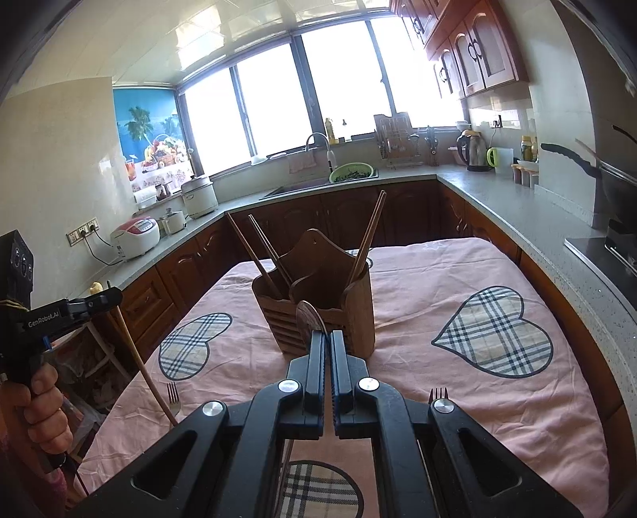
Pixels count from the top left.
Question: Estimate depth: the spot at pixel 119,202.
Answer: ~1.20 m.

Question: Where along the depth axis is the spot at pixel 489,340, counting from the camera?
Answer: ~0.29 m.

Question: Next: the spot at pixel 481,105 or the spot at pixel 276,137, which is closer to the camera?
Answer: The spot at pixel 481,105.

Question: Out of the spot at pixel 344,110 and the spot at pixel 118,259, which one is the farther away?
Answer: The spot at pixel 344,110.

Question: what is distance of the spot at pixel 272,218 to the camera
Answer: ~1.61 m.

